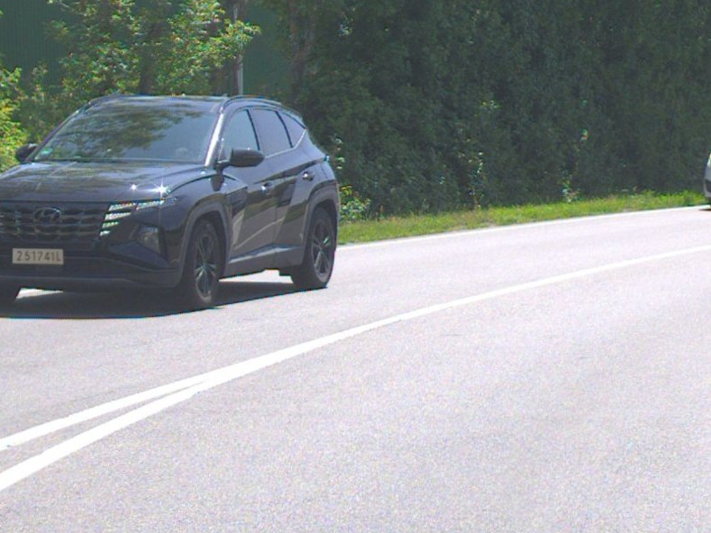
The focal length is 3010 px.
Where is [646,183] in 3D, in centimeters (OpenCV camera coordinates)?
(441, -126, 4551)

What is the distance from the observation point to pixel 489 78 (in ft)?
139

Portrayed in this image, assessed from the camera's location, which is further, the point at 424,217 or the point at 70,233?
the point at 424,217

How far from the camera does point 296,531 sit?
11.0 m

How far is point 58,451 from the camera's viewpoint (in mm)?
13331

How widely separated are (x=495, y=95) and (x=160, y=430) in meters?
28.1

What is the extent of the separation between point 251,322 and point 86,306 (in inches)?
79.1

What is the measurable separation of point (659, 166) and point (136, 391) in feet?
101

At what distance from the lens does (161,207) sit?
72.8ft

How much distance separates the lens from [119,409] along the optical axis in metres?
15.1

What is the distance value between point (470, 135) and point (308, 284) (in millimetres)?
16324

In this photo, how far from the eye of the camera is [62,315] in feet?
71.4

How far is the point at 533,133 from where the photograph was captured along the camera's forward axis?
140 feet

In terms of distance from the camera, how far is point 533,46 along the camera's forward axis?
43179 millimetres

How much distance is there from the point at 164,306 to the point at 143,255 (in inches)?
20.5

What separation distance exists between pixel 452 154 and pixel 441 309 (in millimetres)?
18244

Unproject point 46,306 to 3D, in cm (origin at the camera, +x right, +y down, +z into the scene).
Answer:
(-231, 29, 2259)

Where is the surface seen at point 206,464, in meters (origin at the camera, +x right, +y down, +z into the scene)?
(-0.64, 0.85, 13.06)

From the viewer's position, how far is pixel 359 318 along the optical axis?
21529 mm
